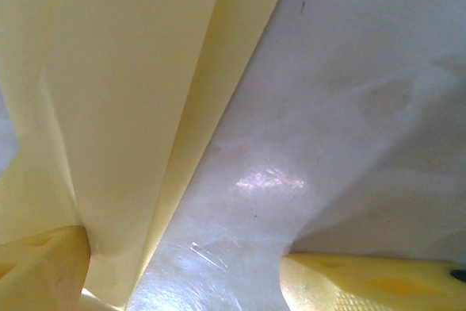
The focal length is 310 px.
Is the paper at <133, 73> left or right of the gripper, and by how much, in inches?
Left: 0.7 inches.
